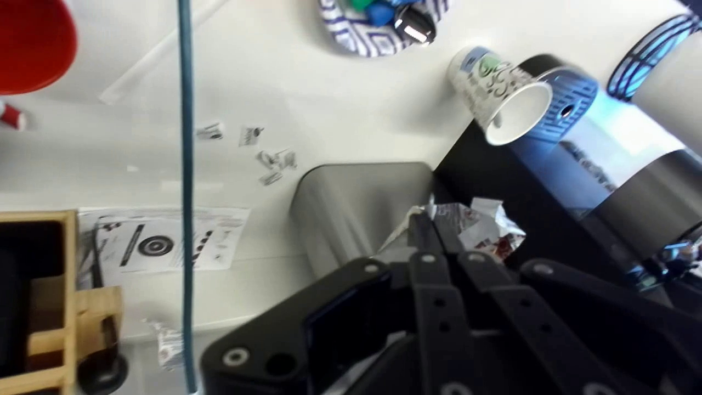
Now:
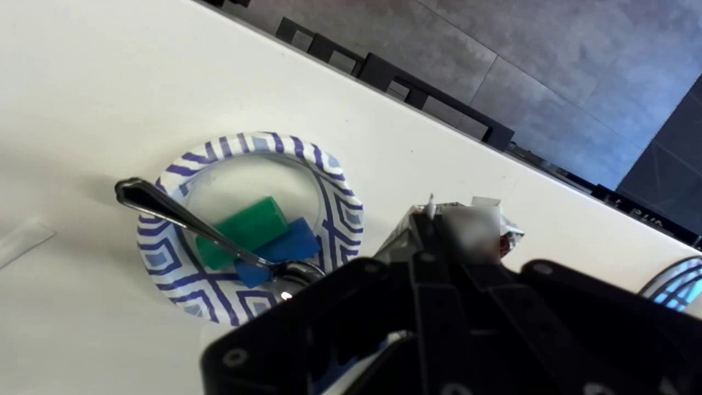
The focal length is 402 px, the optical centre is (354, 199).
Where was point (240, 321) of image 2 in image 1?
[371, 54]
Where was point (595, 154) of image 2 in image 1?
out of view
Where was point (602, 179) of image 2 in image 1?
out of view
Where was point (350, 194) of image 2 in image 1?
out of view
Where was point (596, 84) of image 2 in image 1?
out of view
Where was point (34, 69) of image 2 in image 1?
out of view
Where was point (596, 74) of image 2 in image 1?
out of view
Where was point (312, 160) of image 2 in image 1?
out of view
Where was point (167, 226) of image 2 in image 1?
out of view
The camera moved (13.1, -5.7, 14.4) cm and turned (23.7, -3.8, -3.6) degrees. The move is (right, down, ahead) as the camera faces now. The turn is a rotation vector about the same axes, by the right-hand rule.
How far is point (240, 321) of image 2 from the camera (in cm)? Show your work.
Match in image 1: (371, 54)
Lens distortion: small
With the camera's turn undone = (371, 54) rotated by (-23.7, 3.8, 3.6) degrees = (400, 228)
Shift in x = 400 - 240 = 160 px
Pixels from centre = 400 - 354 = 46 px
Depth = (focal length * move right - pixels from centre * move ahead) / shift = (402 * 13.1 - 46 * 14.4) / 160 = (5266.2 - 662.4) / 160 = 4603.8 / 160 = 28.8 cm
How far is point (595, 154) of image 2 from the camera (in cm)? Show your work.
Match in image 1: out of view, so can't triangulate
Depth by eye: about 166.6 cm
